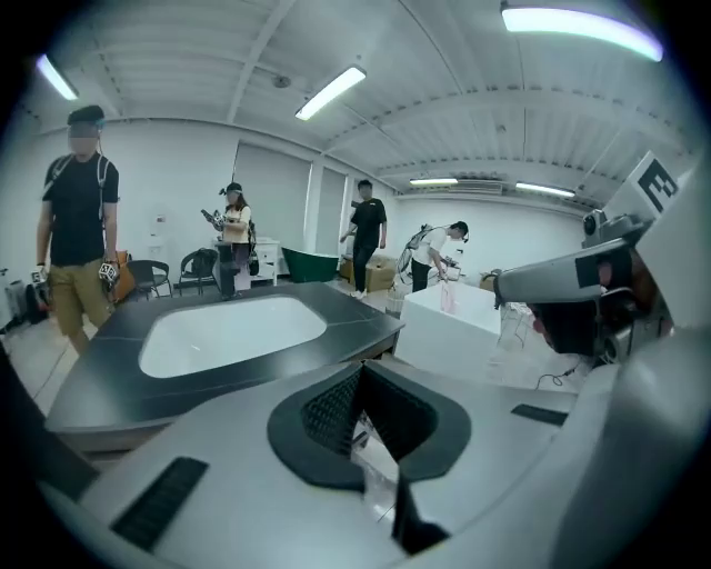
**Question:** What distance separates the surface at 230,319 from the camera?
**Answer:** 43.1 centimetres

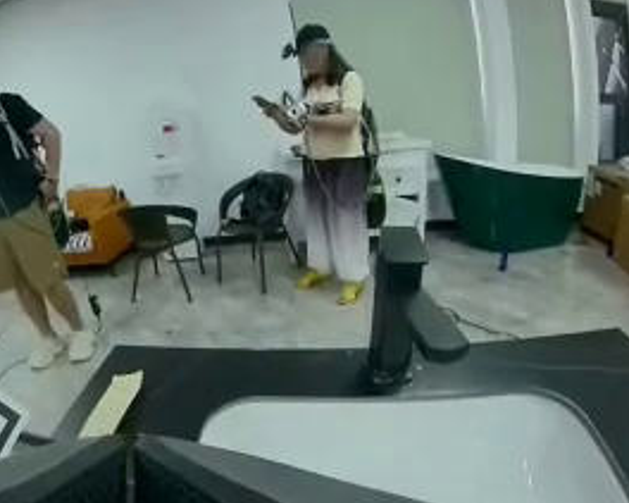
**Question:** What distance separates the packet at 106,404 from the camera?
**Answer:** 37.4 centimetres

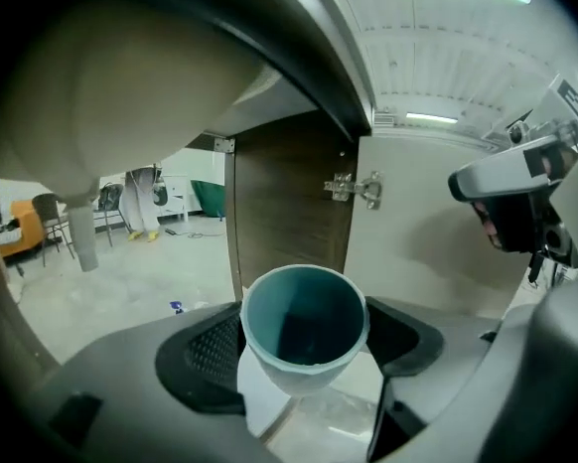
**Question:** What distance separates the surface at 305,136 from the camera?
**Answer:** 28.5 centimetres

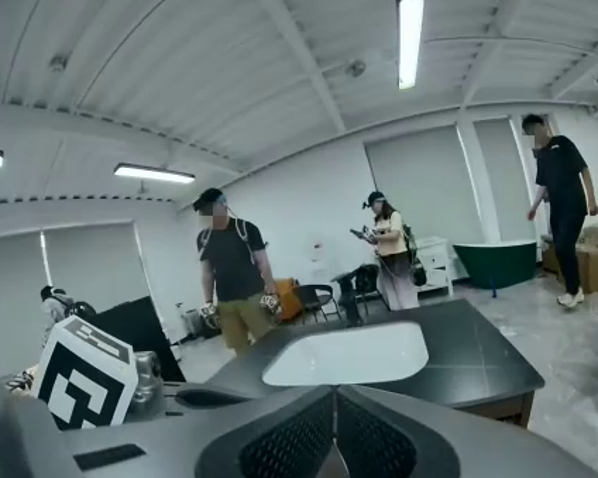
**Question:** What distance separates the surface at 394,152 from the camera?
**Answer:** 318.3 centimetres

